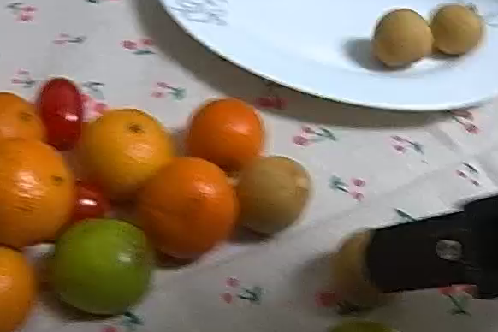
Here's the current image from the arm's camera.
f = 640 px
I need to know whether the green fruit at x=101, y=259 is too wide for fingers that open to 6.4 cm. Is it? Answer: No.
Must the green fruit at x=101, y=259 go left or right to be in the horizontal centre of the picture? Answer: Right.
